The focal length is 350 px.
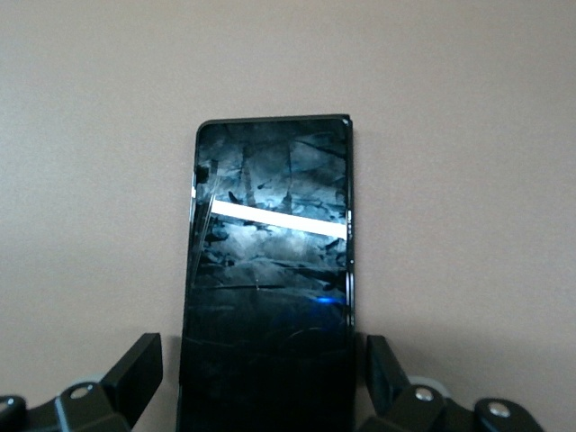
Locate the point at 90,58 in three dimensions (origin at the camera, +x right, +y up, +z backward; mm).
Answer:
(-109, 87, -189)

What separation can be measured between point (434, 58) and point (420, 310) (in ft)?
0.39

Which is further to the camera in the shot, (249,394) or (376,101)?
(376,101)

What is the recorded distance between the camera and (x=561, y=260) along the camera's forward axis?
0.14 meters

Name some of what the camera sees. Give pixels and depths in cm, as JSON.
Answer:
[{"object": "phone", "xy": [269, 253], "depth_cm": 14.9}]

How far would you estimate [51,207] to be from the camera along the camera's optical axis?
17.7 cm

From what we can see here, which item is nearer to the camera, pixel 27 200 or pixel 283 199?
pixel 283 199

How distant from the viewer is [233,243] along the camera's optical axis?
15.1 cm

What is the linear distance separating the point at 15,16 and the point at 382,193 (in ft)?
0.75

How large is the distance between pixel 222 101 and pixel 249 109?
15 millimetres

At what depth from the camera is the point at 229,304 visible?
14.7cm

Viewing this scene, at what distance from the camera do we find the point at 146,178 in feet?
0.57

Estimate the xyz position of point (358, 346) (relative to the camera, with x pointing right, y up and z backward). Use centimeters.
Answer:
(2.9, -5.5, -14.9)

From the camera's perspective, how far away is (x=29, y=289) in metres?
0.17

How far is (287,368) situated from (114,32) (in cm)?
19.5

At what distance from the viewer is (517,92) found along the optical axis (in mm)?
158

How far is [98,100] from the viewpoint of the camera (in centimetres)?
18.4
